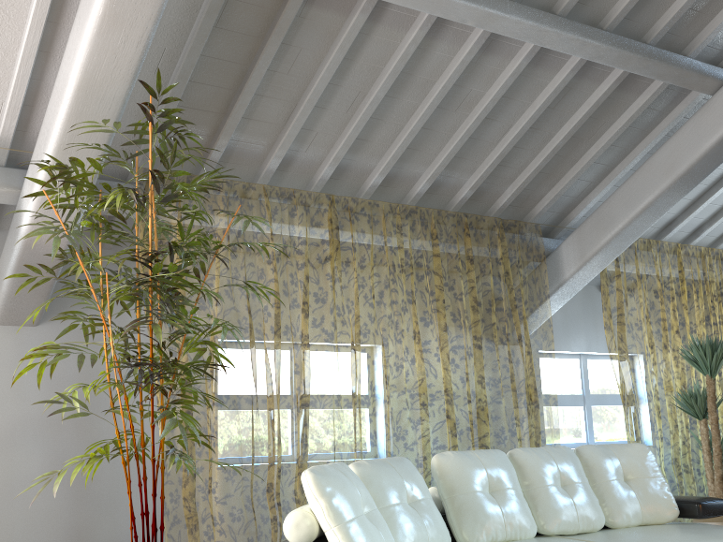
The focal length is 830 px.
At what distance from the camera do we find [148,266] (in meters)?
3.72

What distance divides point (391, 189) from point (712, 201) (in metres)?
3.40

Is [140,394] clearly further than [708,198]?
No

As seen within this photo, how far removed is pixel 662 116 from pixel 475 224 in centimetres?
502

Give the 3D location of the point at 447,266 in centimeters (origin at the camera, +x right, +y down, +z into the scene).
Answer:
(109, -6, 1064)

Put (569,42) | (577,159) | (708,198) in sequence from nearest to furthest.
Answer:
1. (569,42)
2. (577,159)
3. (708,198)

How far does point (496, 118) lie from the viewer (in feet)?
19.7

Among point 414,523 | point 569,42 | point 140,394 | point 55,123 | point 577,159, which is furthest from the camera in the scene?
point 577,159

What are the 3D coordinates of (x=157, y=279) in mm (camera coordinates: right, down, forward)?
(-876, 36, 3541)

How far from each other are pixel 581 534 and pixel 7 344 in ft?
12.2

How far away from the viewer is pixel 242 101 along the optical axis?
507 centimetres

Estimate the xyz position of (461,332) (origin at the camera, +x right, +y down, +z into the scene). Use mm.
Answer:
(1368, 848, 11497)

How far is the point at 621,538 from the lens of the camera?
385 cm

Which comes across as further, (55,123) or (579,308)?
(579,308)

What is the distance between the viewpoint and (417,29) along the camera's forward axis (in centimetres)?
501

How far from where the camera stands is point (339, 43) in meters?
4.92

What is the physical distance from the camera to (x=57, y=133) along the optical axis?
421cm

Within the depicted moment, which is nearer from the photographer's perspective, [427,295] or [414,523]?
[414,523]

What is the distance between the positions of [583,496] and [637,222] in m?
3.10

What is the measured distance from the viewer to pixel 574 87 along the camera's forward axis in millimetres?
5954

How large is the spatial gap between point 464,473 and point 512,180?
3.41 metres

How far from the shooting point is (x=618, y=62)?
5.46m

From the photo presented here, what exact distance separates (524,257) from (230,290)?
4.25m
